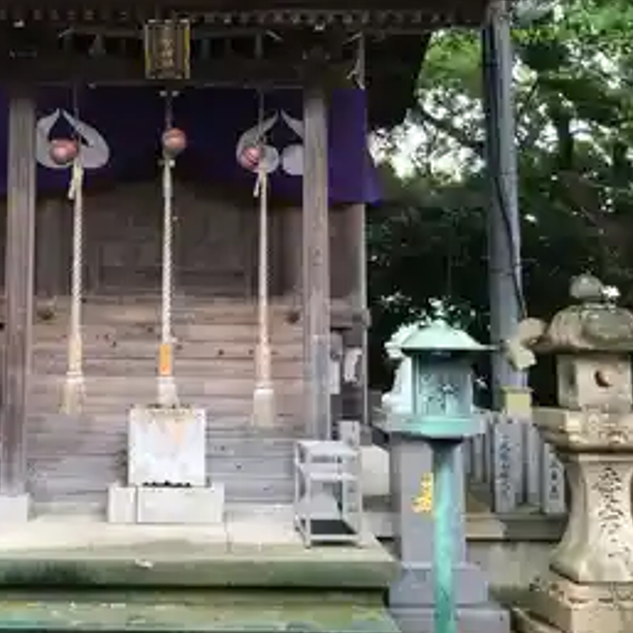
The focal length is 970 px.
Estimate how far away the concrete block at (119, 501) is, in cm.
736.7
